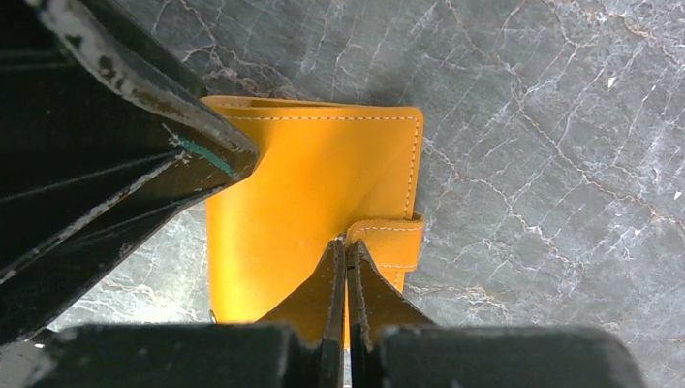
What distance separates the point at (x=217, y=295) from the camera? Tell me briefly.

That's 163 mm.

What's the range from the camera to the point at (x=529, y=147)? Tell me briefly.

170 mm.

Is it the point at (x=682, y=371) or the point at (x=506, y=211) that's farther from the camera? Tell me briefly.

The point at (x=682, y=371) is more distant.

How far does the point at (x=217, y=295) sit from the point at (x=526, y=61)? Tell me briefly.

The distance is about 147 mm.

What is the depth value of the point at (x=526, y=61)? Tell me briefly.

That's 156 mm.

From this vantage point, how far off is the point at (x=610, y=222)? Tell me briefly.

Its depth is about 192 mm.

